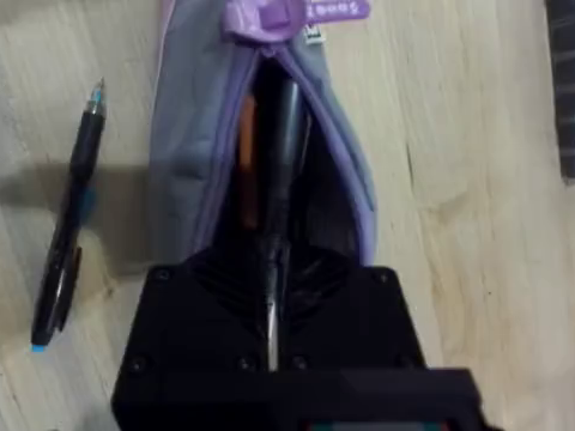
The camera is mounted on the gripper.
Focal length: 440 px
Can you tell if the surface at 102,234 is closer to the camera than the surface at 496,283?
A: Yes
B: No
A
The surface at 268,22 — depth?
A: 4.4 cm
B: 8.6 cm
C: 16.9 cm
C
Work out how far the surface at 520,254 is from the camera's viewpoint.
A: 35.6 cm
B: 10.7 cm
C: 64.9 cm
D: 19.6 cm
A
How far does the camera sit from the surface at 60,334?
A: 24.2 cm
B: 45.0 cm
A
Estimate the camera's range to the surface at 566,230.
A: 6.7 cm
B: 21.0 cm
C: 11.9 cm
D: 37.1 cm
D
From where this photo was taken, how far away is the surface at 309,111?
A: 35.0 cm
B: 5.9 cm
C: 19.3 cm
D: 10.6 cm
C
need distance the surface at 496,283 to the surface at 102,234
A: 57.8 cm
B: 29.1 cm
B
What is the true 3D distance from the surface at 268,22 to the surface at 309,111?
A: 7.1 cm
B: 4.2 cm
B
